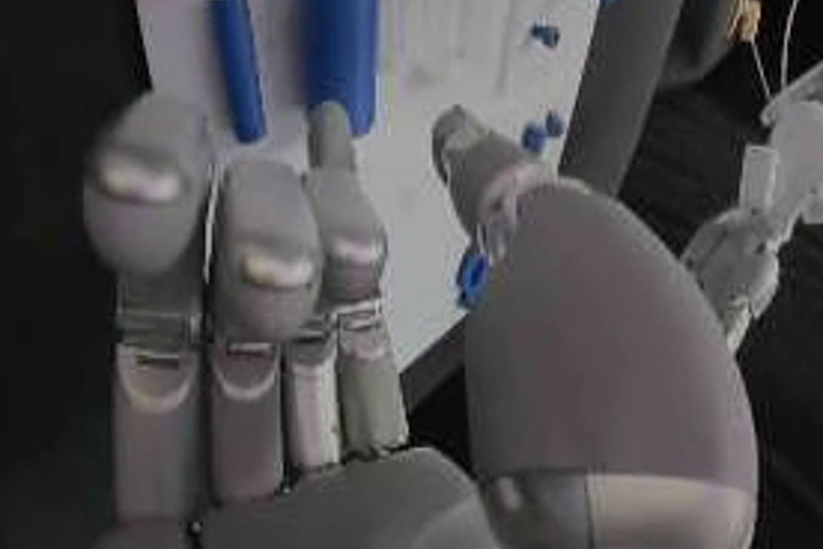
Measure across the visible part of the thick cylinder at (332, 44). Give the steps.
True size ≈ 3.0 cm
Edge pixels: (302, 44), (377, 44)
Size in pixels = 377 - 302 = 75 px
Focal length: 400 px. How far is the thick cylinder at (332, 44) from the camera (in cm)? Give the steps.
Depth = focal length * true size / size in pixels = 400 * 3.0 / 75 = 16.0 cm
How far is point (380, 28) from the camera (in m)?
0.194
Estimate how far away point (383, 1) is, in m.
0.187
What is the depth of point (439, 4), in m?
0.209
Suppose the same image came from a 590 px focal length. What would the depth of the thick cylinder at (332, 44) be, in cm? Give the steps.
Depth = focal length * true size / size in pixels = 590 * 3.0 / 75 = 23.6 cm
